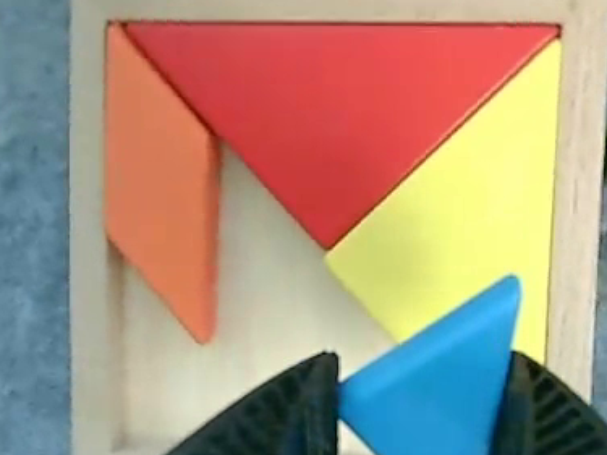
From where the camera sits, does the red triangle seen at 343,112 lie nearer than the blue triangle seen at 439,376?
no
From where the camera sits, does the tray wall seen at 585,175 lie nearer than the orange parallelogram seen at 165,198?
yes
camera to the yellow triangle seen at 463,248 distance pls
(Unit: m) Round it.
0.15 m
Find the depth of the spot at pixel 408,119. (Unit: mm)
156 mm
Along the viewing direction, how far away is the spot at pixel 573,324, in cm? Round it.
15 cm
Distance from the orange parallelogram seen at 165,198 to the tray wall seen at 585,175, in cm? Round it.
9 cm
